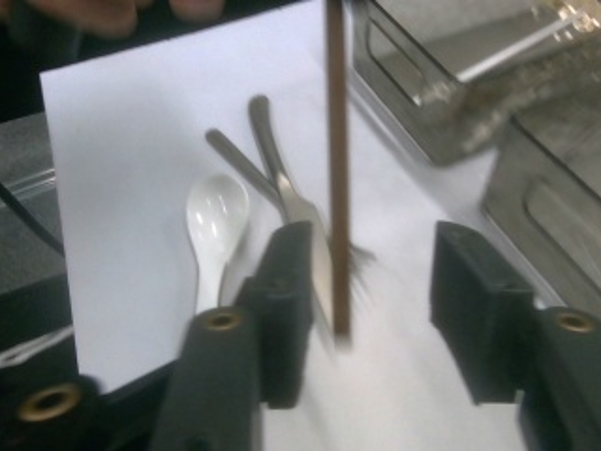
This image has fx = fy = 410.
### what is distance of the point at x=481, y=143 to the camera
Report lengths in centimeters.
28.7 cm

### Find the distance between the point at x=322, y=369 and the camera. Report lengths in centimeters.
22.3 cm

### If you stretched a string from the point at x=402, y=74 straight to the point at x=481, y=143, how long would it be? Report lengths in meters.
0.077 m

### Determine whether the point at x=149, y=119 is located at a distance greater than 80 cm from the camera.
Nope

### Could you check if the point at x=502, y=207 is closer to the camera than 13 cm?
Nope

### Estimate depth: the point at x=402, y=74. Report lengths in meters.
0.290 m

